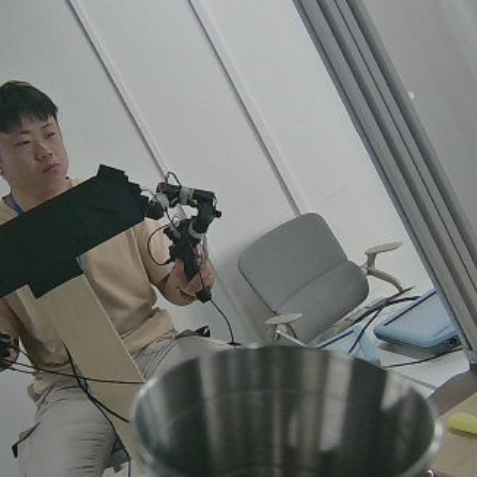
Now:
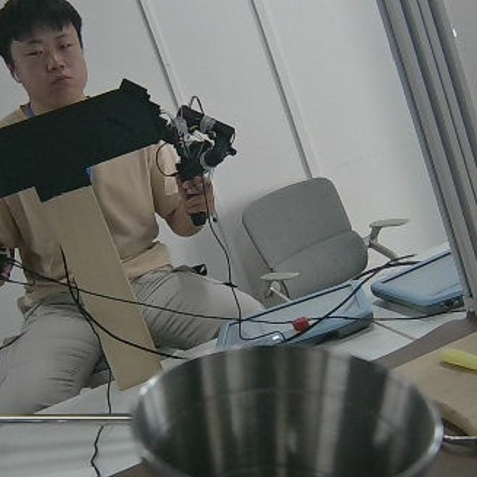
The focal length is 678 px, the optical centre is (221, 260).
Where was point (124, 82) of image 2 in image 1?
[101, 168]
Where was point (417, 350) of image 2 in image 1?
hidden
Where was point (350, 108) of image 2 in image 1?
[328, 141]
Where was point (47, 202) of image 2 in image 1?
[42, 297]
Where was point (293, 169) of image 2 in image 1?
[282, 209]
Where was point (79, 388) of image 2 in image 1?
[101, 473]
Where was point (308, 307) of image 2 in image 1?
hidden
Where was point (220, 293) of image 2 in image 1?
hidden
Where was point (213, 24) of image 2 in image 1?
[181, 81]
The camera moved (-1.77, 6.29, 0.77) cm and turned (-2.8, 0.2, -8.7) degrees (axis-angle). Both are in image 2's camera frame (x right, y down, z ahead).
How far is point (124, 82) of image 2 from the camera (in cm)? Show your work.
In image 1: (101, 168)
Lens distortion: small
With the camera's turn undone = (101, 168) rotated by (2.8, -0.2, 8.7) degrees = (115, 117)
Disparity in y = 117 − 82 = 35 px
Pixels from centre = 117 − 260 = -143 px
Depth = (focal length × move down − pixels from centre × move ahead) ÷ disparity = (678 × 6.29 − (-143) × 0.77) ÷ 35 = (4264.62 − (-110.11)) ÷ 35 = 4374.73 ÷ 35 = 125.0 cm
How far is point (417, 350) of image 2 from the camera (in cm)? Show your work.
In image 1: hidden, so can't triangulate
Estimated depth ≈ 73.5 cm
